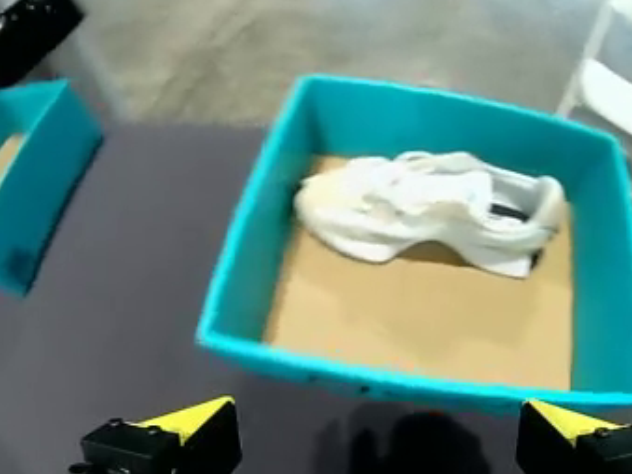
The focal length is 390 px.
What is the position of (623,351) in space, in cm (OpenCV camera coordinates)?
(27.7, 10.3, 26.5)

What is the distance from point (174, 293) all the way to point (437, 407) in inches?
13.21

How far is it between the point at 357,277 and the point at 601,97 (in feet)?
3.93

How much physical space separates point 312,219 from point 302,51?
1.79 meters

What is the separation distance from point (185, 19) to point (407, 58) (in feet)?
5.14

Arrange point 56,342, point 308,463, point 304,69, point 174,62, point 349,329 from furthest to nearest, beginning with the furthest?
point 174,62 > point 304,69 > point 56,342 > point 349,329 > point 308,463

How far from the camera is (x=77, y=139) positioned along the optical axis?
0.56 m

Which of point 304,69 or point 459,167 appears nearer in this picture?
point 459,167

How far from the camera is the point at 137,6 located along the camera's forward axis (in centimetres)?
260.8

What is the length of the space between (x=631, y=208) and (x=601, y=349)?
0.15 m

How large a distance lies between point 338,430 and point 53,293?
450 mm

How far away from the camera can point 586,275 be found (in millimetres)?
373

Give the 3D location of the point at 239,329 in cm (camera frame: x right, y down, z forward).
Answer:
(-7.3, 8.4, 35.5)

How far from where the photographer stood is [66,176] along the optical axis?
55.7 centimetres

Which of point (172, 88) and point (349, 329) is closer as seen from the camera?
point (349, 329)

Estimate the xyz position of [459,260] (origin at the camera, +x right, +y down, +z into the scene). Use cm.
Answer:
(16.7, 2.7, 43.8)

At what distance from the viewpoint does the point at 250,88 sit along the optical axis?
182.4 centimetres

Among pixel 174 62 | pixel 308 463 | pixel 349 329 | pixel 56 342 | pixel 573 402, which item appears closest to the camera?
pixel 573 402

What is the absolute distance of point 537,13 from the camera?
2.07 meters

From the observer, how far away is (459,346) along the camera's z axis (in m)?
0.39

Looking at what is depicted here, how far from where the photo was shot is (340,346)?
0.41 meters

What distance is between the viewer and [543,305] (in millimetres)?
398

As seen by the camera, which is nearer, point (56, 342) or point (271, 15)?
point (56, 342)
